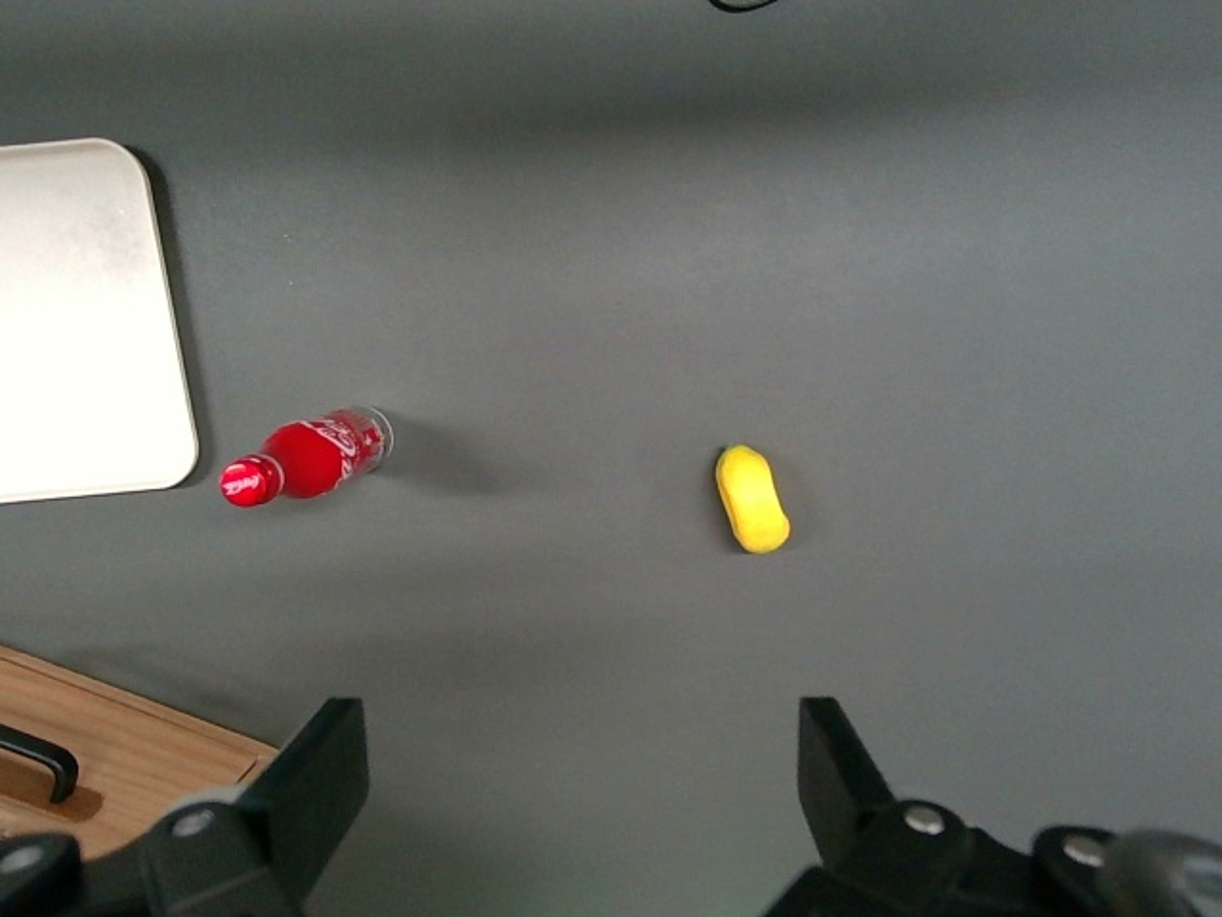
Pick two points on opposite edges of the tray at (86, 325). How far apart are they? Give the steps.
Real size ≈ 27.5 cm
Edge pixels: (100, 140), (100, 493)
Size in the image = 493 - 140 = 353 px
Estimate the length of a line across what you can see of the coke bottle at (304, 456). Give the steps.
Real size ≈ 5.0 cm
Edge pixels: (296, 423), (315, 497)
Size in the image = √((315 - 296)² + (497 - 423)²) = 76 px
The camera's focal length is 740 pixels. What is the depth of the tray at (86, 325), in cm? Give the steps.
Depth = focal length × real size / size in the image = 740 × 27.5 / 353 = 57.6 cm
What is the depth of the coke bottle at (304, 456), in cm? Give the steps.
Depth = focal length × real size / size in the image = 740 × 5.0 / 76 = 48.7 cm
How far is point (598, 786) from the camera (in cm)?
63.9
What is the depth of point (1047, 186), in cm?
56.0
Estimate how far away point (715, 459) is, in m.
0.593
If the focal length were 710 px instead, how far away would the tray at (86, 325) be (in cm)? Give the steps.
Depth = focal length × real size / size in the image = 710 × 27.5 / 353 = 55.3 cm
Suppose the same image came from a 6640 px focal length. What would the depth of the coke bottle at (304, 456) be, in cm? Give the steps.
Depth = focal length × real size / size in the image = 6640 × 5.0 / 76 = 436.8 cm
